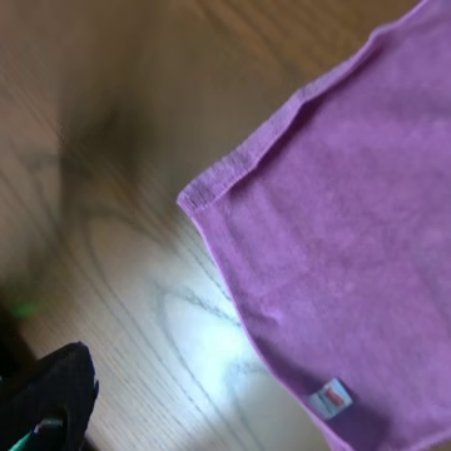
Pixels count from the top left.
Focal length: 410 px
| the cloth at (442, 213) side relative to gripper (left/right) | Right. |
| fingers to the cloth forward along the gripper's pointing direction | 0.195 meters. |
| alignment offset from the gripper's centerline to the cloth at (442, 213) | Right: 0.112 meters, down: 0.042 meters. |
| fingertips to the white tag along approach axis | 0.152 meters. |
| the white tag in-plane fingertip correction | Right: 0.033 meters, down: 0.179 meters. |
